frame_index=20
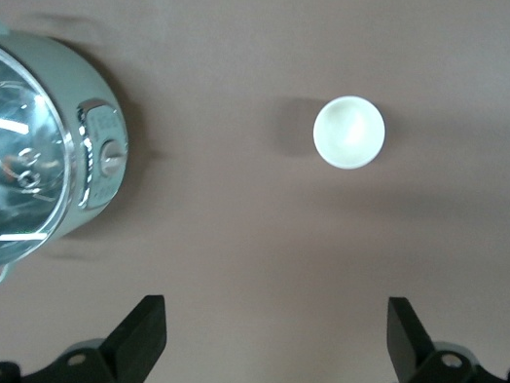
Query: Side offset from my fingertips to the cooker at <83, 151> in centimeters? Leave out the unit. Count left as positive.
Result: 20.7
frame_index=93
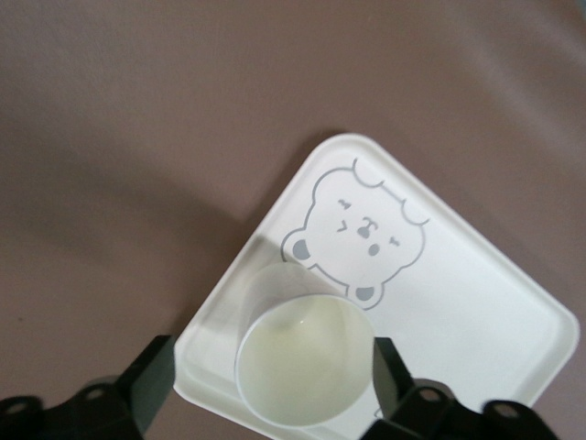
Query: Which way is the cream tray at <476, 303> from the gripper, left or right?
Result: right
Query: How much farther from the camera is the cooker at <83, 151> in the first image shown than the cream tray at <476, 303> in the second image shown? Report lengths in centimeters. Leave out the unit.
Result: 8.7
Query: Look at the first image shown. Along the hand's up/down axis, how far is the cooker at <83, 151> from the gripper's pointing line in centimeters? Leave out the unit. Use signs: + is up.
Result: 6.7
